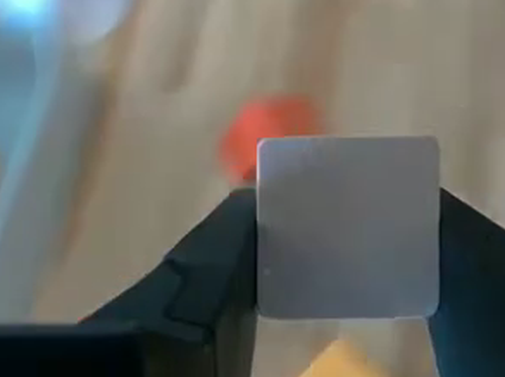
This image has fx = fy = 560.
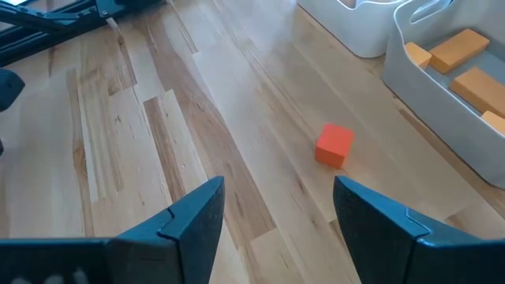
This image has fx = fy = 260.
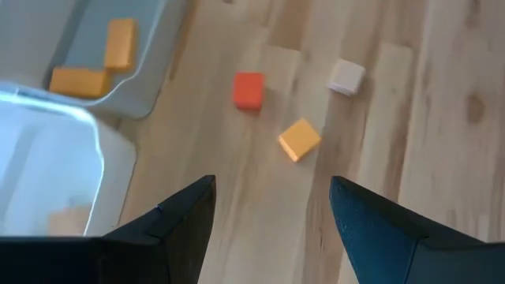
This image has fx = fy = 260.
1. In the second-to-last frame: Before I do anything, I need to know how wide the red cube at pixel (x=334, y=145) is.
The red cube at pixel (x=334, y=145): about 3.2 centimeters.
